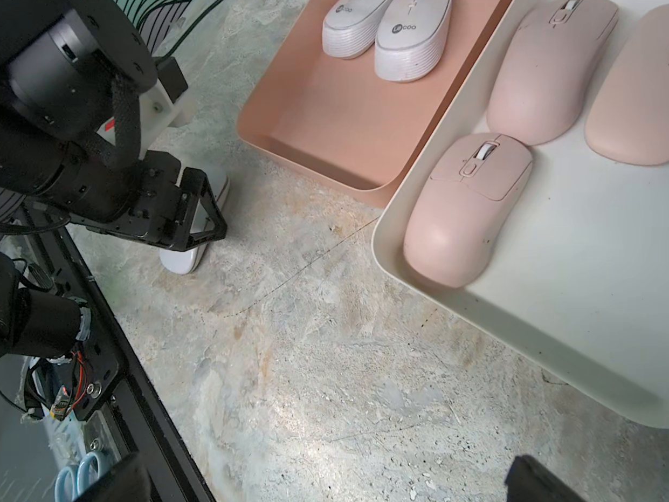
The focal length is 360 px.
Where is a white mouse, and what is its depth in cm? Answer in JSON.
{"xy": [415, 23], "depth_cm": 30.5}
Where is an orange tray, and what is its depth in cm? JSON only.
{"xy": [343, 124], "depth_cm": 34.8}
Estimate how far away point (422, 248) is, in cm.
25.1
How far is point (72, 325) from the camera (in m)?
0.38
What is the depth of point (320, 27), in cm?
38.3
